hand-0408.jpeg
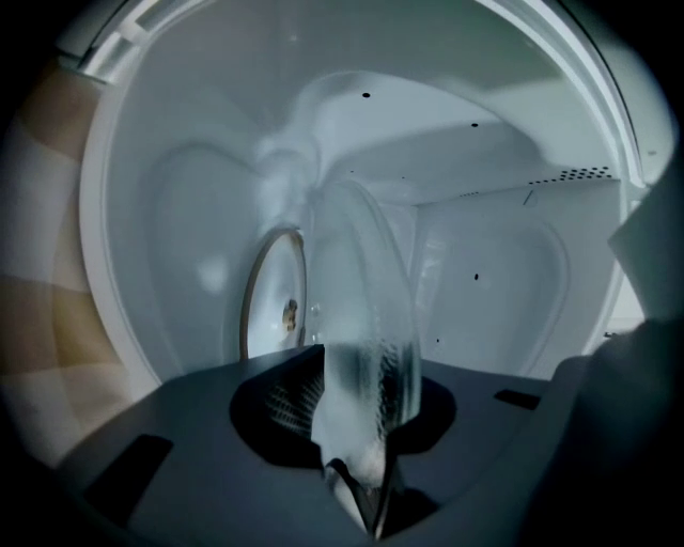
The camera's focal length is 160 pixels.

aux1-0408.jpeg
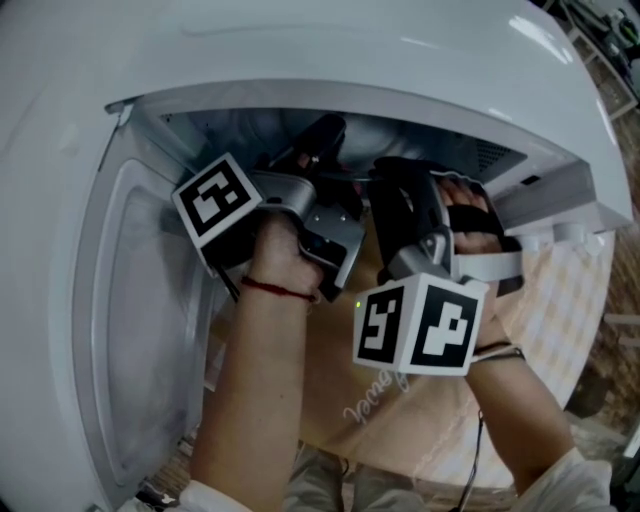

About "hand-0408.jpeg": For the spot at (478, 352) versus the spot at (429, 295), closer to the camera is the spot at (478, 352).
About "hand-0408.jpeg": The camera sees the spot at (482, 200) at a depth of 4.7 in.
